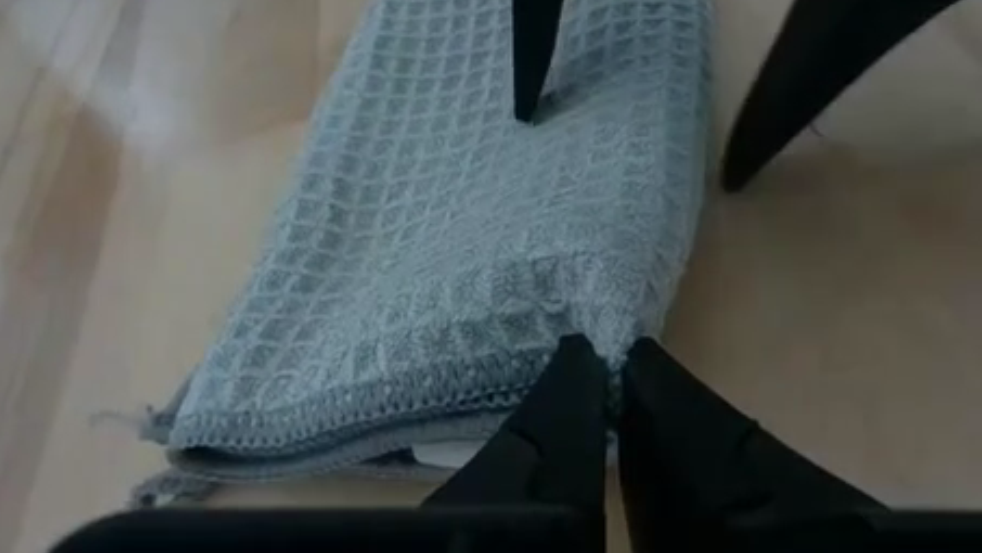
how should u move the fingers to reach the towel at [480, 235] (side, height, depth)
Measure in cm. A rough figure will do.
3cm left; 1cm up; 4cm forward
